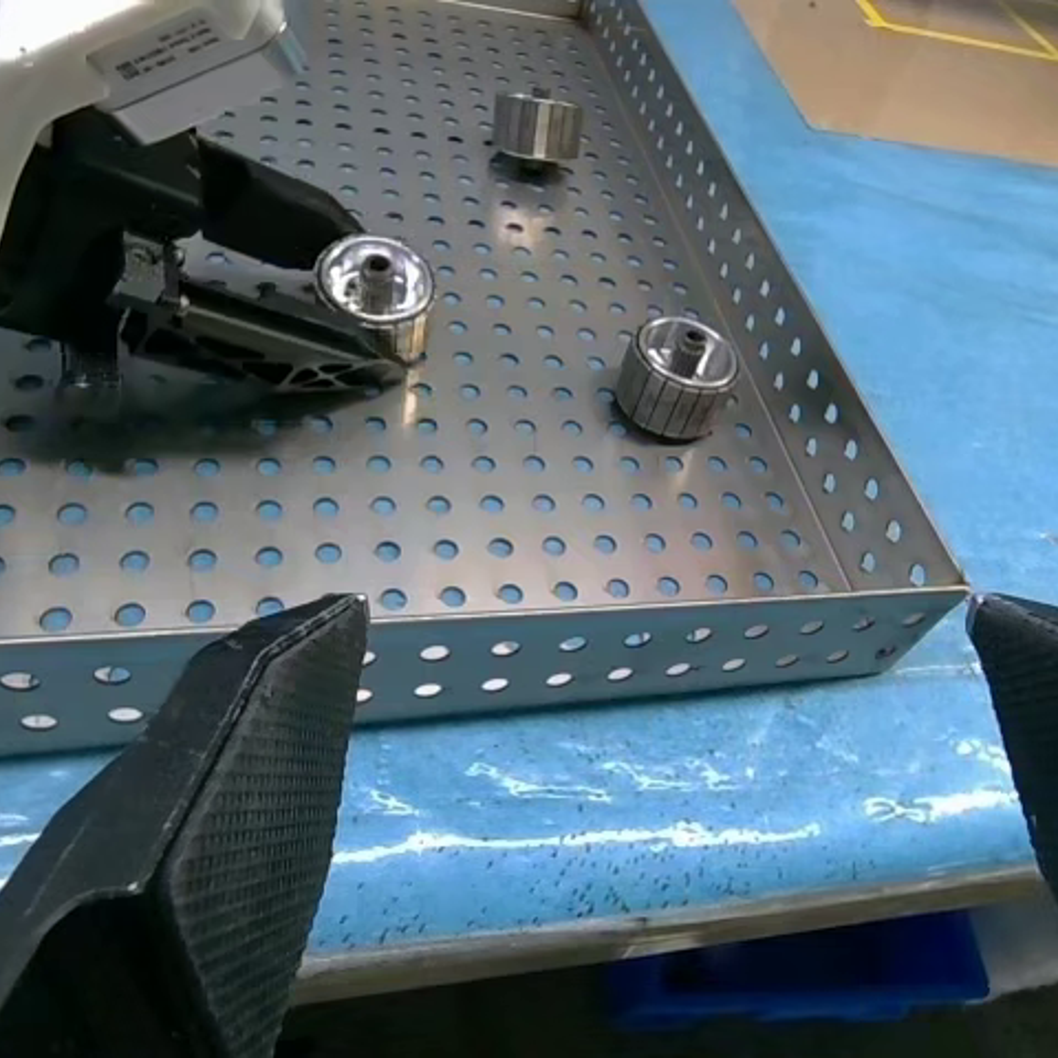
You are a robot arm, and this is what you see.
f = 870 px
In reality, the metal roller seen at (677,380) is 3.3 cm wide.
